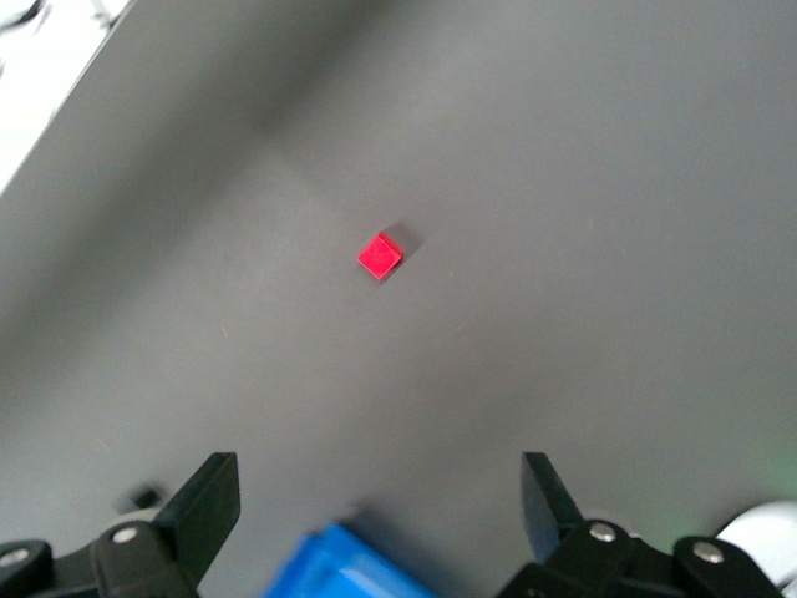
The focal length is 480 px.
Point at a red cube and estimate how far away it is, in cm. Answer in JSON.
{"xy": [380, 256], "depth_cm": 54.9}
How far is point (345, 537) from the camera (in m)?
0.65
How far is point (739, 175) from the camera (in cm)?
50.0
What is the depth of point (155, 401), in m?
0.64
